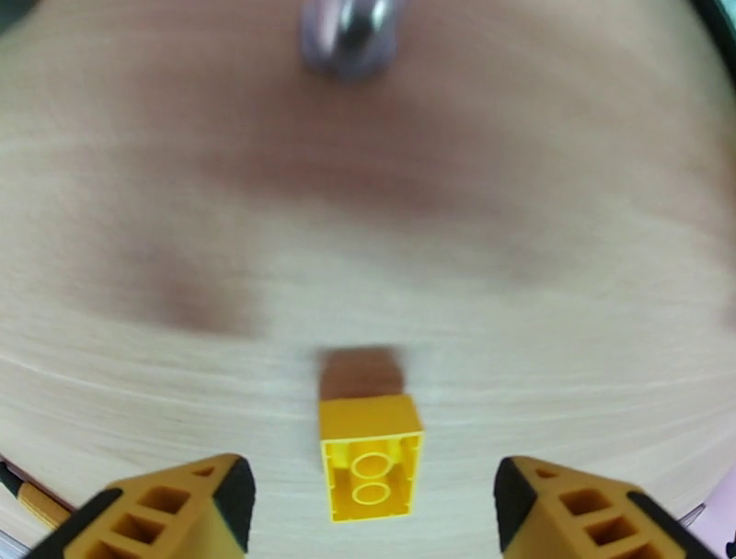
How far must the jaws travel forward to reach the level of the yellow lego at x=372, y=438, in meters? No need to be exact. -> About 0.02 meters
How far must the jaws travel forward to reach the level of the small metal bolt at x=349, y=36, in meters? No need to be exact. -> About 0.03 meters
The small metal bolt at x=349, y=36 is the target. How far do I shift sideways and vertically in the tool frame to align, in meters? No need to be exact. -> Left 0.01 meters / up 0.10 meters
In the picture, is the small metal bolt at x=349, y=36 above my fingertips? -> Yes
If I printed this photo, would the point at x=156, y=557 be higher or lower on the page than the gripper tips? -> Lower
